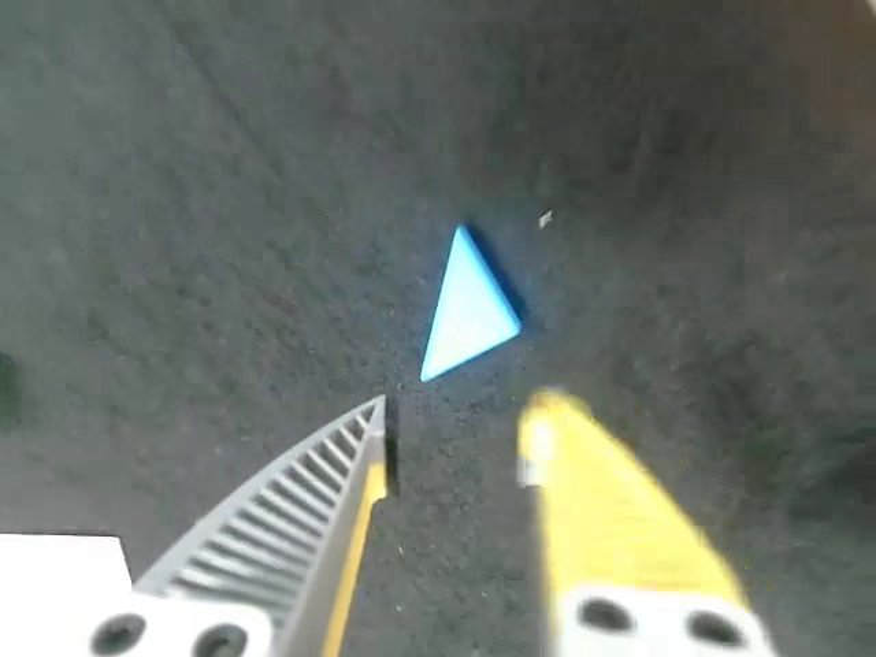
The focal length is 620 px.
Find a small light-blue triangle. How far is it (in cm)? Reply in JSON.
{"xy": [468, 310], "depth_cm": 18.6}
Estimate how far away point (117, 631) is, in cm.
7.1
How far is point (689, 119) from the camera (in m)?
0.16
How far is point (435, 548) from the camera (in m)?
0.21
